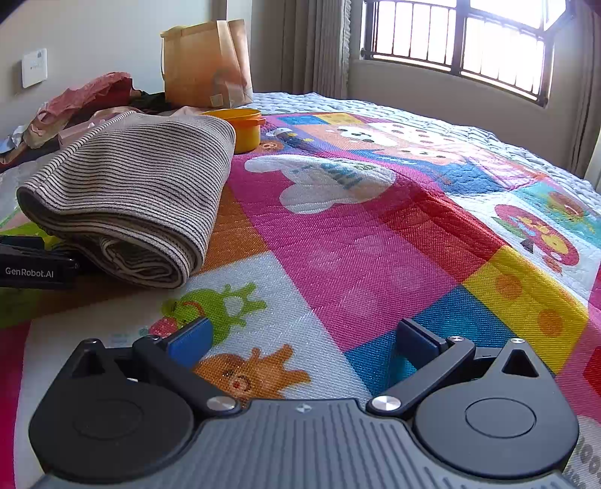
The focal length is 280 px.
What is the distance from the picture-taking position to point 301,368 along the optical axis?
0.135 metres

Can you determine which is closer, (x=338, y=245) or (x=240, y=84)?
(x=338, y=245)

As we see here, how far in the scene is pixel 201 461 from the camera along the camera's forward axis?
1.55 inches

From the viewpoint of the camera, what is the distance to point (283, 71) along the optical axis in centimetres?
194.0

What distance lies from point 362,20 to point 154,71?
1.563m

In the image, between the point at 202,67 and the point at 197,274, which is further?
the point at 202,67

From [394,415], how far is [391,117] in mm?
879

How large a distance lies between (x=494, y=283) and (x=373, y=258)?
0.101 meters

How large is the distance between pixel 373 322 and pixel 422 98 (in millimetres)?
2085

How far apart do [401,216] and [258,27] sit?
2.148 m

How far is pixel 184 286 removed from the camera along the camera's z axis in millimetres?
176

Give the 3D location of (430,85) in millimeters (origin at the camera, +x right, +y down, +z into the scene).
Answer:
(915, -1219, 1579)

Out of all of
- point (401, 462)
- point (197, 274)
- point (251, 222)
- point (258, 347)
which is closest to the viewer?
point (401, 462)

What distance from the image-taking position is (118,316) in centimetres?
15.2

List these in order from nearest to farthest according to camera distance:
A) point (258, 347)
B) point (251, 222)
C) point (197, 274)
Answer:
1. point (258, 347)
2. point (197, 274)
3. point (251, 222)

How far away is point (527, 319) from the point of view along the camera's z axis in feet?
0.491

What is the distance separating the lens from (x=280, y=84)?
2019 mm

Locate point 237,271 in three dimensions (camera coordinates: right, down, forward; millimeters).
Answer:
(-45, 10, 188)

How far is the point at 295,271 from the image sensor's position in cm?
18.5

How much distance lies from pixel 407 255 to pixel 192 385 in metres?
0.184

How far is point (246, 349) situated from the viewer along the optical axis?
0.143 metres

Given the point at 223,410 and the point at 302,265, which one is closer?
the point at 223,410

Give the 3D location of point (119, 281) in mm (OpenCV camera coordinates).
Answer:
(-137, 20, 176)
